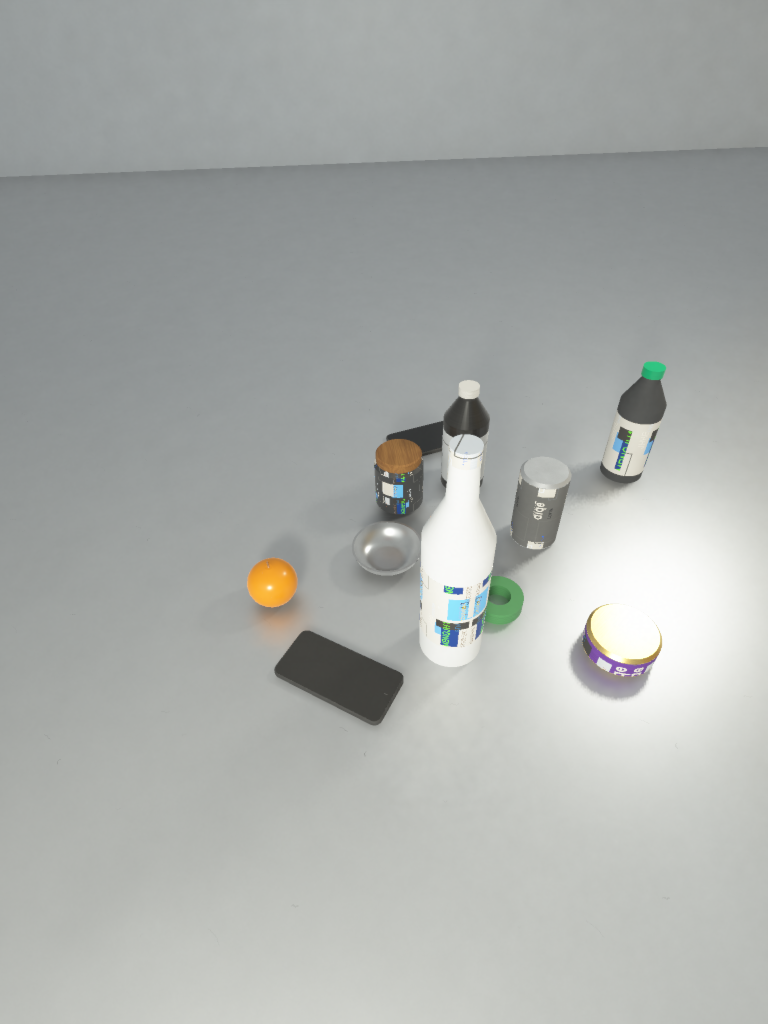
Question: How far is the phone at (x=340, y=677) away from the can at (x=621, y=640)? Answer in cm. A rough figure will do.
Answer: They're about 33 centimetres apart.

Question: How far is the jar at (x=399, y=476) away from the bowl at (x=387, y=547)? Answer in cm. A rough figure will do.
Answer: They're about 10 centimetres apart.

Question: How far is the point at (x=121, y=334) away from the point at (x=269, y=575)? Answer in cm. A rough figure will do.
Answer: They're about 95 centimetres apart.

